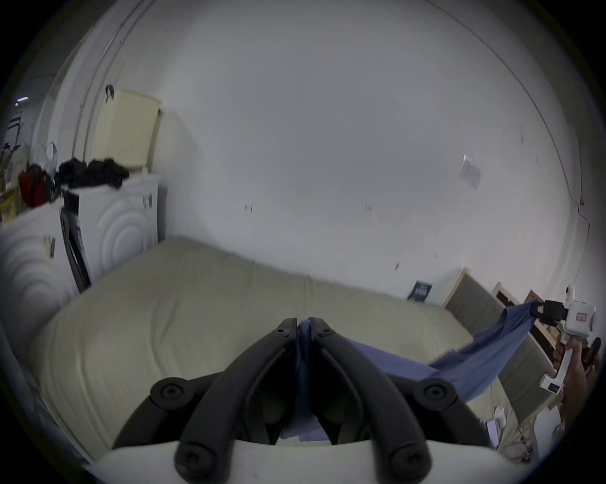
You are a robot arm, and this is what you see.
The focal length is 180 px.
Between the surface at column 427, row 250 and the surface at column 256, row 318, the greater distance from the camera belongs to the surface at column 427, row 250.
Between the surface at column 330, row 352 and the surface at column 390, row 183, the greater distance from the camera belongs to the surface at column 390, row 183.
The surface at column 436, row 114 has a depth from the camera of 71.7 cm.
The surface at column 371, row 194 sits 92.9 cm from the camera.
